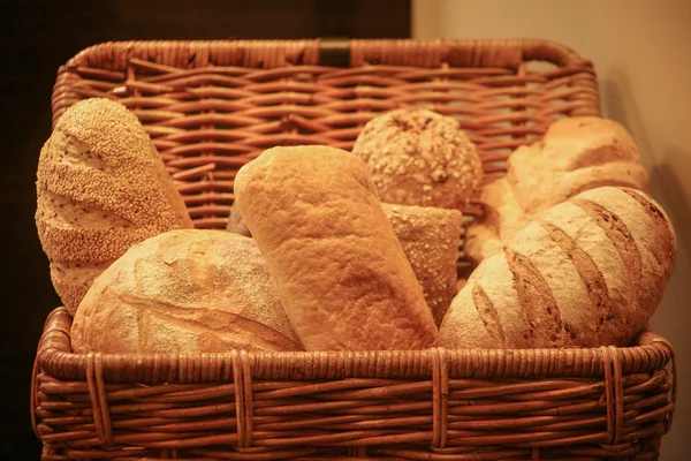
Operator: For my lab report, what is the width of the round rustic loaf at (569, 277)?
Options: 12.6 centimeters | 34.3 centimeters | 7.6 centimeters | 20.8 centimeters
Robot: 12.6 centimeters
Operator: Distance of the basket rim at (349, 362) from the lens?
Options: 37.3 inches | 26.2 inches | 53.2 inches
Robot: 37.3 inches
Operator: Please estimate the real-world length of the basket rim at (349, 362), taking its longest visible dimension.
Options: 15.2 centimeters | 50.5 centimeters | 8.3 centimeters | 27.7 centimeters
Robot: 50.5 centimeters
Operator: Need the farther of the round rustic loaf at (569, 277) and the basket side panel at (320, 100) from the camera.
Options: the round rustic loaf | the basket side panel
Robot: the basket side panel
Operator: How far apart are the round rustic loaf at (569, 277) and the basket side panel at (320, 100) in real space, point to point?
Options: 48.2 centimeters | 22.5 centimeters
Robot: 48.2 centimeters
